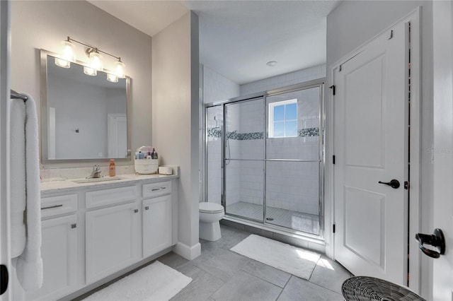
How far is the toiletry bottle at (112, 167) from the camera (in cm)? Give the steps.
Edge pixels: (112, 159), (112, 176)
True size ≈ 19.0 cm
Apparent size = 176 - 159 = 17 px
Focal length ≈ 190 px
Depth = focal length × true size / apparent size = 190 × 19.0 / 17 = 212.4 cm
